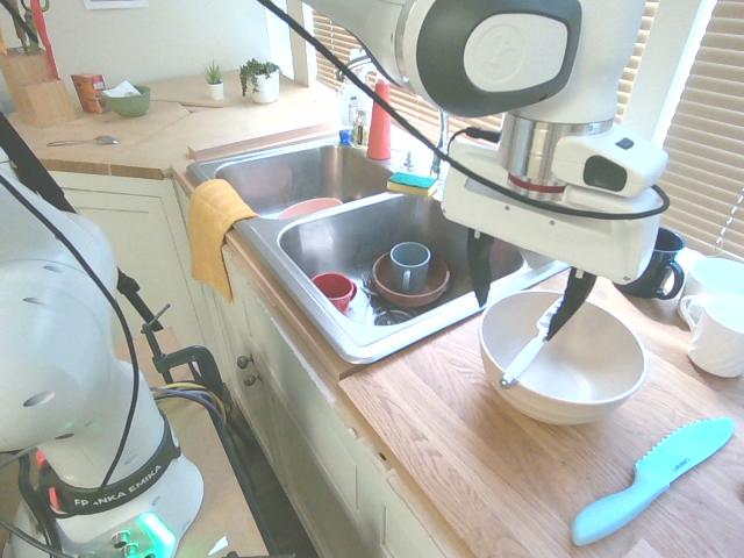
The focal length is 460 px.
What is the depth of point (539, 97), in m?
0.317
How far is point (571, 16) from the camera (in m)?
0.285
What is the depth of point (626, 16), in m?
0.306
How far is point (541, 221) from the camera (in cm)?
41.1
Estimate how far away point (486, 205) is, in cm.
44.5
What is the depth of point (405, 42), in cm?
31.5
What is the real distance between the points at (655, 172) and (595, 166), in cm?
4.1
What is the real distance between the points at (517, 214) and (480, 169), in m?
0.055
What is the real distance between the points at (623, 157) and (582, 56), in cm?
7.8
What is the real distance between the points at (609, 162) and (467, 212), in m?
0.151
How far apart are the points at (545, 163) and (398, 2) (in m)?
0.165
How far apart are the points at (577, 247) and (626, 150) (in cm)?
8.8
